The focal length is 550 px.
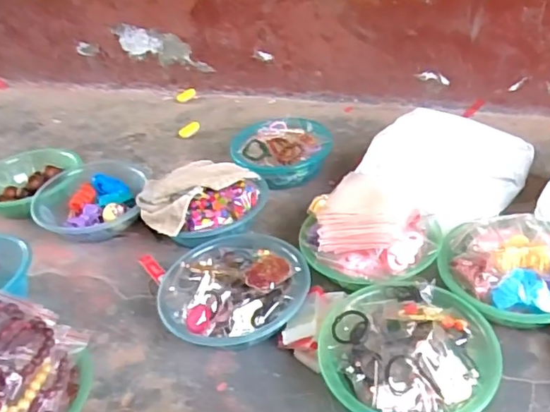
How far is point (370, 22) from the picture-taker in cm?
137.9

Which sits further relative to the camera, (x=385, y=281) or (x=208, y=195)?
(x=208, y=195)

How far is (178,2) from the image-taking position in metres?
1.549

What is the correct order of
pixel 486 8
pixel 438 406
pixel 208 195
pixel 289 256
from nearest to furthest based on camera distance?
1. pixel 438 406
2. pixel 289 256
3. pixel 208 195
4. pixel 486 8

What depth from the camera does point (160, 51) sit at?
166.9cm

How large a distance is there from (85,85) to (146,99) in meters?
0.260

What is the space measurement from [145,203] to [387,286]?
483 mm

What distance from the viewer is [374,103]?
1.510 metres

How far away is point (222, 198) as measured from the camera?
1.034 meters

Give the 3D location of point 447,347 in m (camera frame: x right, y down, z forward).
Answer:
(0.230, 0.188, 0.724)

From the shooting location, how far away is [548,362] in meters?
0.775

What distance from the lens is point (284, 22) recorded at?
1.478 meters

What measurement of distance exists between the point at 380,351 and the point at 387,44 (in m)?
0.906

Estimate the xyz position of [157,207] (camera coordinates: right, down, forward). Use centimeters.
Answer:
(-21.8, 0.3, 103.1)

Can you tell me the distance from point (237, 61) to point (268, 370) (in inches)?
40.51

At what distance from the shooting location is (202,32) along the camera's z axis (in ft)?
5.189

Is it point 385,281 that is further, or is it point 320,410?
point 385,281

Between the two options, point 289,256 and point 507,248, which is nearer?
point 507,248

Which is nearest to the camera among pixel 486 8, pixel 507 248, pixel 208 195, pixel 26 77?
pixel 507 248

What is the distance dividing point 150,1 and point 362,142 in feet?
2.487

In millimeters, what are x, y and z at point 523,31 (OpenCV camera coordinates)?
(590, -415, 1288)

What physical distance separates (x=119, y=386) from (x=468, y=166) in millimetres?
775

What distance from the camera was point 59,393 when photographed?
2.371 ft
